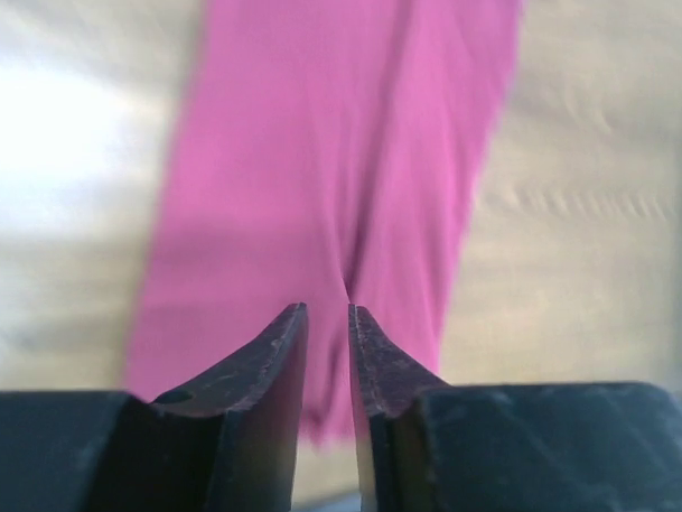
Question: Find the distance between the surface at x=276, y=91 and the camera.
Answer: 21.9 cm, roughly.

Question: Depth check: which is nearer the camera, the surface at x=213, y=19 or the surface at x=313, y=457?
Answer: The surface at x=213, y=19, it seems.

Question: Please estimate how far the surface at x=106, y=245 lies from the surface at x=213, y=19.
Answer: It's about 11.4 cm.

